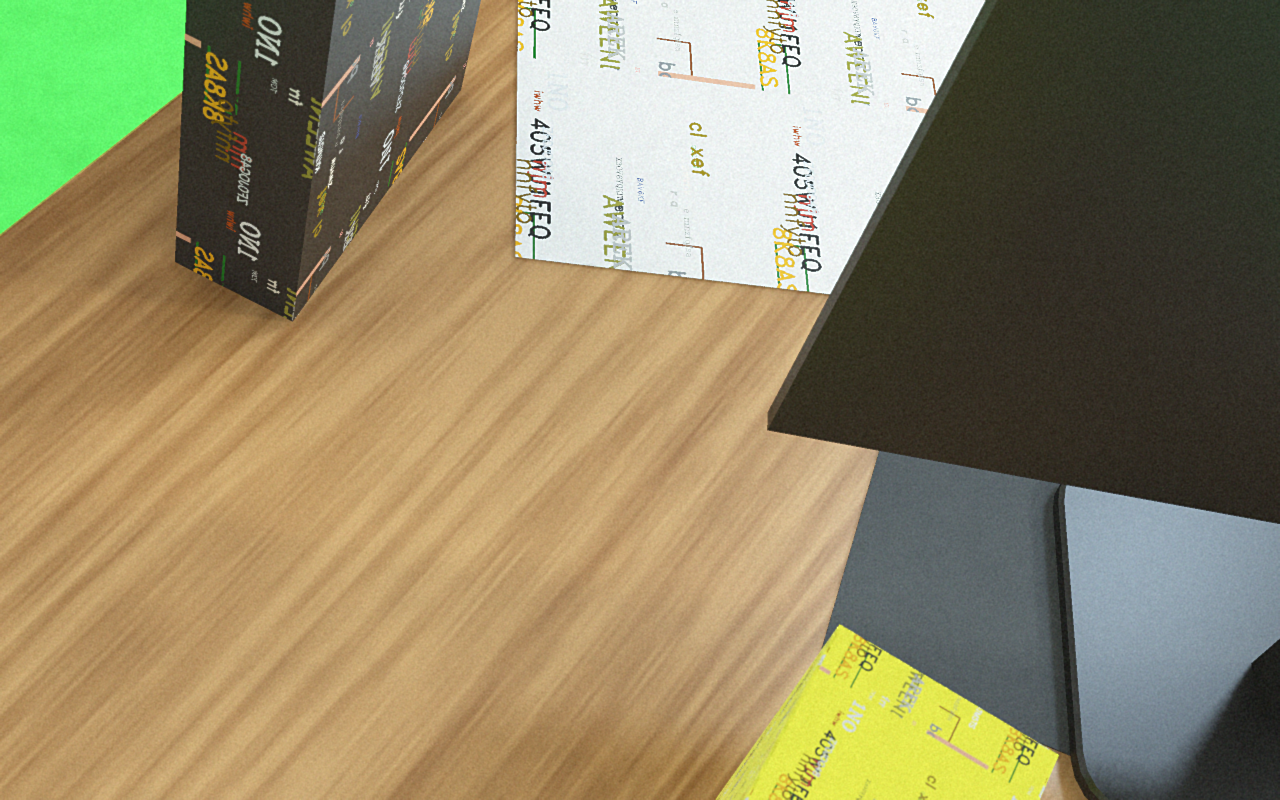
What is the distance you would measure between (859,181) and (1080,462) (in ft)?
0.886

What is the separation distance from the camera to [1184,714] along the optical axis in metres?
0.783

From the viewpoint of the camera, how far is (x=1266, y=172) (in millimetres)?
554

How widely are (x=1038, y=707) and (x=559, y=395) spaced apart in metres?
0.240

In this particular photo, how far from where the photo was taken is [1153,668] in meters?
0.791

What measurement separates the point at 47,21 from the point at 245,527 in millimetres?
1353

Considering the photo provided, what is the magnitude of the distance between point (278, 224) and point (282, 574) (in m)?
0.139

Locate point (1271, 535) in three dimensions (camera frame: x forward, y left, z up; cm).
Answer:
(84.5, -28.3, -6.1)

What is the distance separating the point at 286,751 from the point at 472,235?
0.851 ft

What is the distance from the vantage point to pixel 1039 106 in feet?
1.761

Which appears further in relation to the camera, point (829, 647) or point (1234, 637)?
point (1234, 637)

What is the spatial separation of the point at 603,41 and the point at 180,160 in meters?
0.259

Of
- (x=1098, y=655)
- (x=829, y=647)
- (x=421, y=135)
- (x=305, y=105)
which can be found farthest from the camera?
(x=421, y=135)

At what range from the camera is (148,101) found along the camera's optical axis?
1.913 m

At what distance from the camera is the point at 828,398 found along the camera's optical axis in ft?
2.177

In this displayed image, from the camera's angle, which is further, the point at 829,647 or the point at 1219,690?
the point at 1219,690

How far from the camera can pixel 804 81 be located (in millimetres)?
947

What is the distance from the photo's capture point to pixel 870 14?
985mm

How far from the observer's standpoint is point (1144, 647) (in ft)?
2.612

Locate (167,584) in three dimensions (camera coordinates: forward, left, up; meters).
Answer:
(0.722, 0.181, -0.071)

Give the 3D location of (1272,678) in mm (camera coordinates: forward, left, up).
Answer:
(785, -263, -116)

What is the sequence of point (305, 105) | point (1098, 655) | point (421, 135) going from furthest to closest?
point (421, 135) → point (1098, 655) → point (305, 105)
